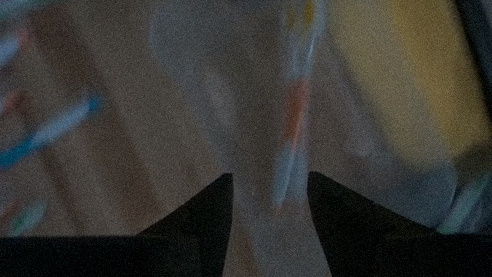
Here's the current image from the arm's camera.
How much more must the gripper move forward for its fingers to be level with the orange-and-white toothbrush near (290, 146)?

12.3 cm more.

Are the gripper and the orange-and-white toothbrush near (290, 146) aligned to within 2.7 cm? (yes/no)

No

